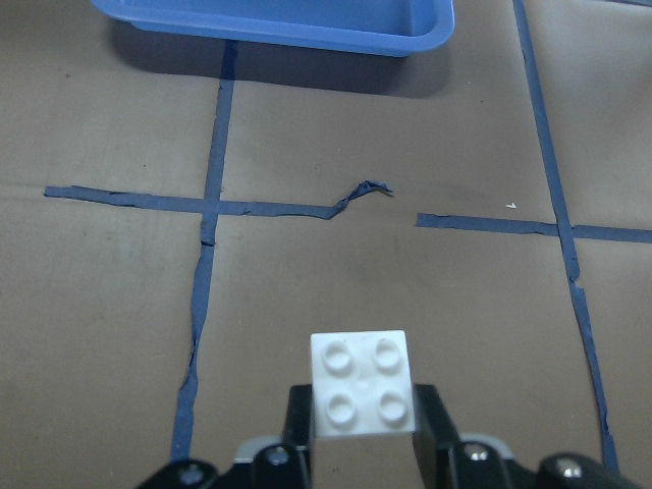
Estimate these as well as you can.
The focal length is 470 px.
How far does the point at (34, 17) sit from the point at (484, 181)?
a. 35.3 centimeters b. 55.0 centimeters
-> a. 35.3 centimeters
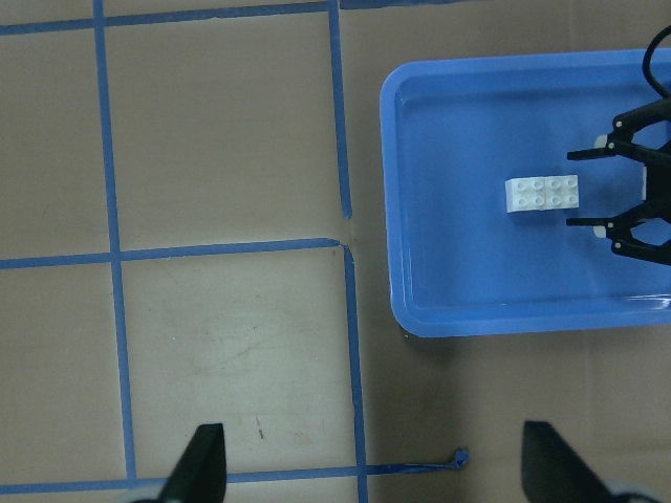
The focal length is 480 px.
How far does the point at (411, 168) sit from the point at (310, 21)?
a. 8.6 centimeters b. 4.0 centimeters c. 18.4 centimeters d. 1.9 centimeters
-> c. 18.4 centimeters
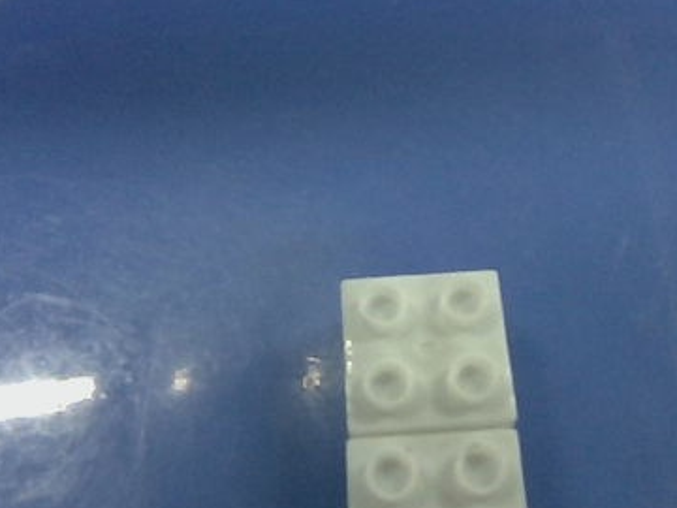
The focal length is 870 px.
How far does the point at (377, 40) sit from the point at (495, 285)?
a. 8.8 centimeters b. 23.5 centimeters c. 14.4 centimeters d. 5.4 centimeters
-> a. 8.8 centimeters
